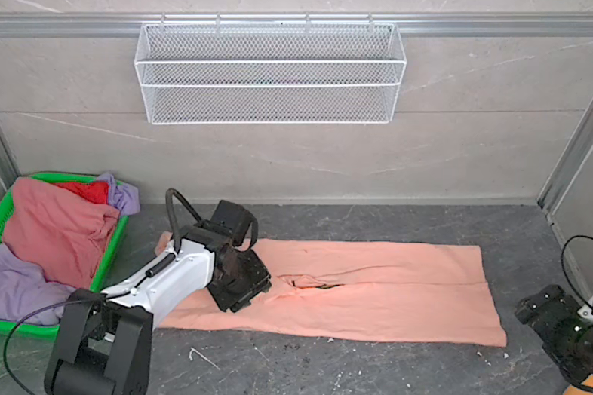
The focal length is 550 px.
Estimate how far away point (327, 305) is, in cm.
105.3
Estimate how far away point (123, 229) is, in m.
1.05
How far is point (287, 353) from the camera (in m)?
0.99
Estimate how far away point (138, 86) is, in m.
0.89
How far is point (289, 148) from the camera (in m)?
1.15
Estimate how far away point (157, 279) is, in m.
0.64
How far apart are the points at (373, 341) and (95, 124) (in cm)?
69.0
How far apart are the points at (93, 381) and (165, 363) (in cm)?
42.0
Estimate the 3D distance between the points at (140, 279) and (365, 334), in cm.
51.3
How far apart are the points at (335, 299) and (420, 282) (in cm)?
17.8
